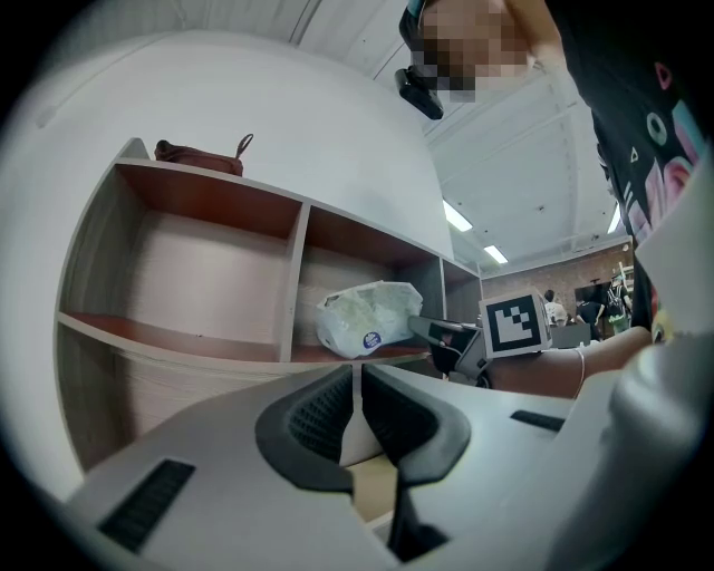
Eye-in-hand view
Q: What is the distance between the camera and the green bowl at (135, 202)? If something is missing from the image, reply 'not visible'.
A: not visible
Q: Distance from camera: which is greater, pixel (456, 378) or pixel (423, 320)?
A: pixel (423, 320)
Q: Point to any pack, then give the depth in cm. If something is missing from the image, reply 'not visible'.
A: (368, 318), 26cm
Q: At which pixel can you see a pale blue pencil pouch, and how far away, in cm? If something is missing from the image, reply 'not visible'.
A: not visible
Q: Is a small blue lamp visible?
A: no
